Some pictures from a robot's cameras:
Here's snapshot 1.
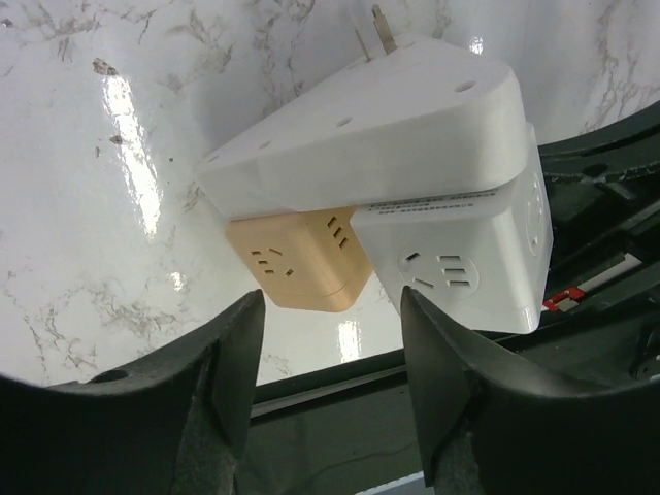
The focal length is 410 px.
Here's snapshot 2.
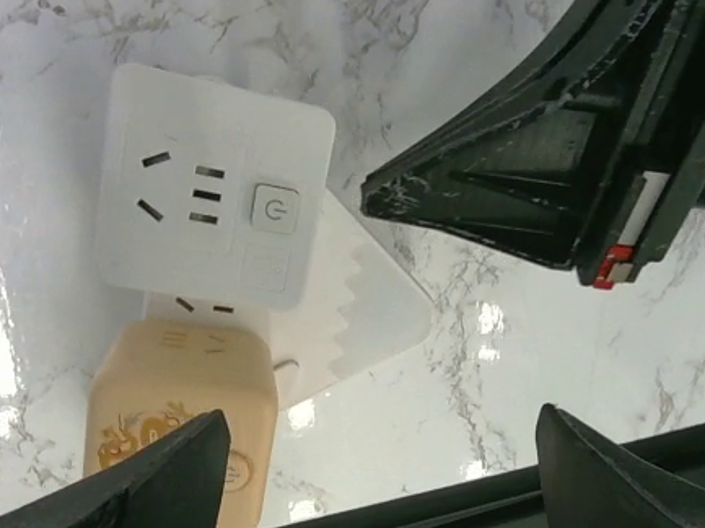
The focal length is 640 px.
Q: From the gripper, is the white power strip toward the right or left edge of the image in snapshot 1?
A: right
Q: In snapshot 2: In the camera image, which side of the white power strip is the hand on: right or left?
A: right
